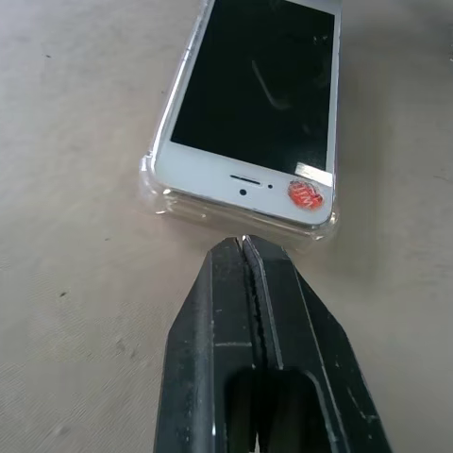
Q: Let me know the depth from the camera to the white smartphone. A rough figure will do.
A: around 13 centimetres
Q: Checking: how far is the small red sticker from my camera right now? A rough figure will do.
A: around 12 centimetres
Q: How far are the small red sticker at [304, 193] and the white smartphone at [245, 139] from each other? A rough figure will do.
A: around 3 centimetres
